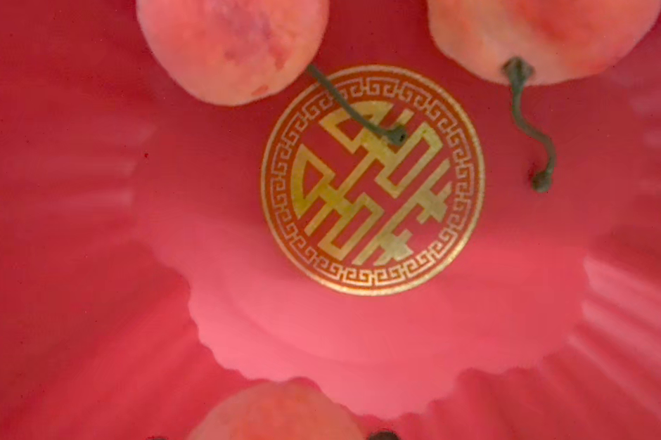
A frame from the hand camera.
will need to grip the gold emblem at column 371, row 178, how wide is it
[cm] 6.1
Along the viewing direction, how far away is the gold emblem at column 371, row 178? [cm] 12.9
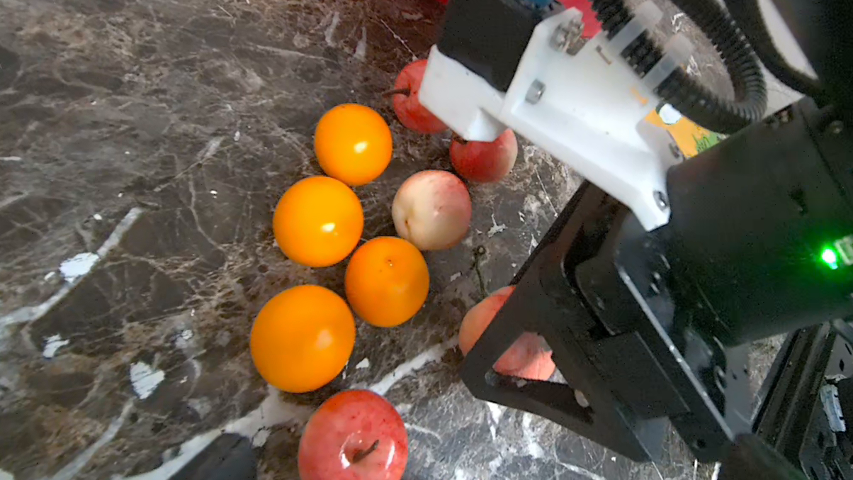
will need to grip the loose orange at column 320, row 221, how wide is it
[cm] 3.3
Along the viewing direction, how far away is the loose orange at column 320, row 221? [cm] 17.5
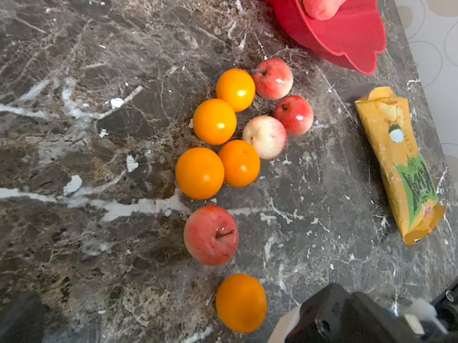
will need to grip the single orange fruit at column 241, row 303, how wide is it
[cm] 3.3
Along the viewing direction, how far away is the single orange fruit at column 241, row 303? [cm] 19.2
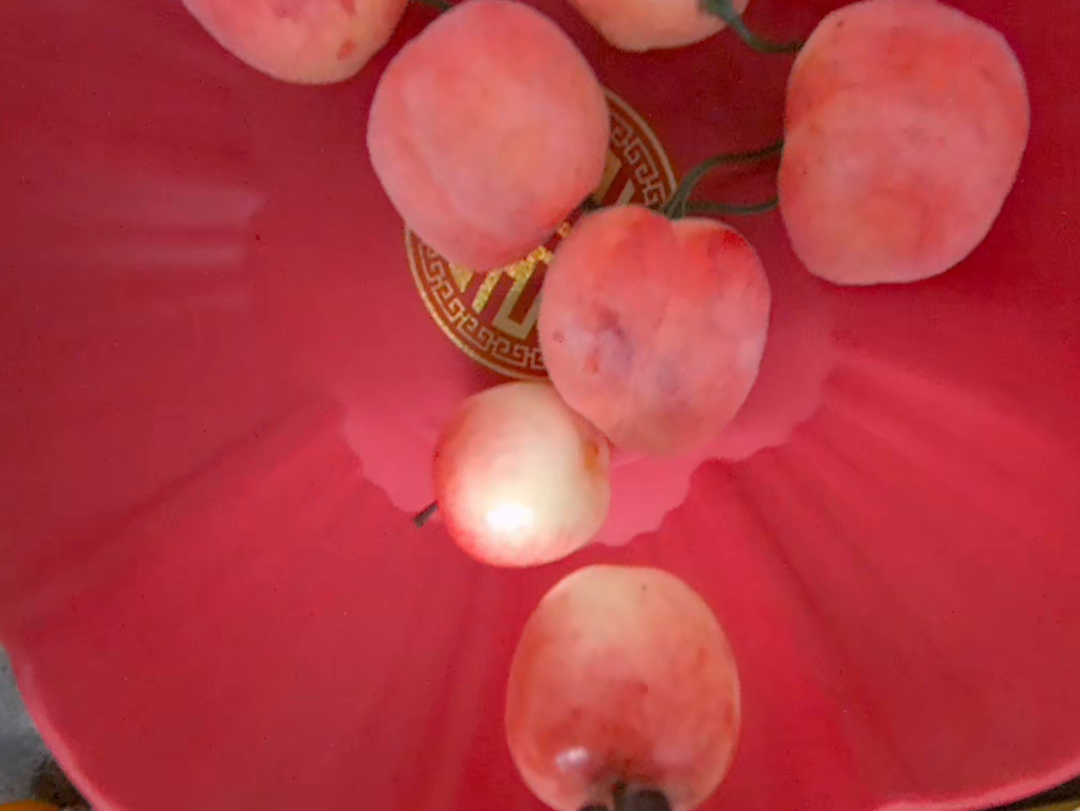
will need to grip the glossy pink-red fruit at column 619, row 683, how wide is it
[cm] 3.4
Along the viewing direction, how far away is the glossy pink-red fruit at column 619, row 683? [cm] 9.4
